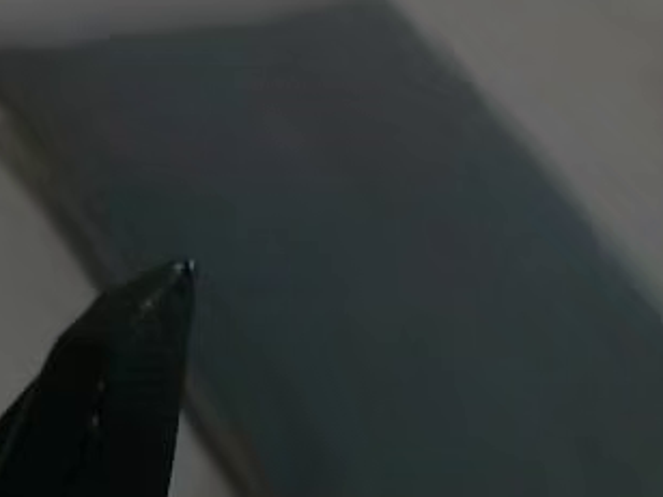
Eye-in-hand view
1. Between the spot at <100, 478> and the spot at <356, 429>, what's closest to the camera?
The spot at <100, 478>.
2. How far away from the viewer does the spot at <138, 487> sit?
9.2 centimetres.
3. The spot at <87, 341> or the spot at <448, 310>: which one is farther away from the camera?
The spot at <448, 310>.
